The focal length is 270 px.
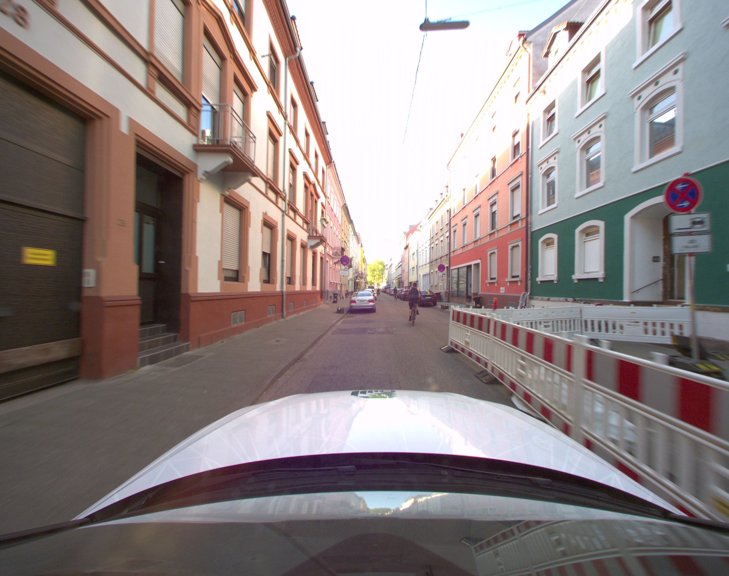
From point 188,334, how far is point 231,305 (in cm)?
172

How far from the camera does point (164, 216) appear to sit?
588 centimetres

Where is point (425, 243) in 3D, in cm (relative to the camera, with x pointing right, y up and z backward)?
(858, 643, -4187)

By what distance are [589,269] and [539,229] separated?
11.4 feet

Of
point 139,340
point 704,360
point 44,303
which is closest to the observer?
point 44,303

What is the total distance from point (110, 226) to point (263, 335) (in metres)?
4.59

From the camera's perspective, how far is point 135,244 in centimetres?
452

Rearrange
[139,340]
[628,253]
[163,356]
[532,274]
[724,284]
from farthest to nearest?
[532,274] → [628,253] → [724,284] → [163,356] → [139,340]

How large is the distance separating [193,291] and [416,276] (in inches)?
1780

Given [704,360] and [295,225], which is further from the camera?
[295,225]

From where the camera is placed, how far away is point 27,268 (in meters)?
3.32

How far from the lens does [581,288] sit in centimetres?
1045

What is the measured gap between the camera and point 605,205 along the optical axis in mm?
9379

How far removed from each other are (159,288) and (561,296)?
13.8 m

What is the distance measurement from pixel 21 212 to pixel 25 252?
478mm

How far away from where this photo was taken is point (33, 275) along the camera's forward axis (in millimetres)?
3365

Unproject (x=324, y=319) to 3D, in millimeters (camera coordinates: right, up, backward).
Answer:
(-2062, -1489, -12371)

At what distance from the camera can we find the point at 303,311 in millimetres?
15222

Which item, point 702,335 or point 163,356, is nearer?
point 163,356

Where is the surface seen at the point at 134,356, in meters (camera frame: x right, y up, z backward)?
(-3.83, -1.13, -4.44)

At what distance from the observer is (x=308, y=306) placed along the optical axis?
1664 cm

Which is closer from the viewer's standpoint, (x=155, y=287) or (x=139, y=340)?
(x=139, y=340)

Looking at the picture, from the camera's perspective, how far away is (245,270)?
853 centimetres
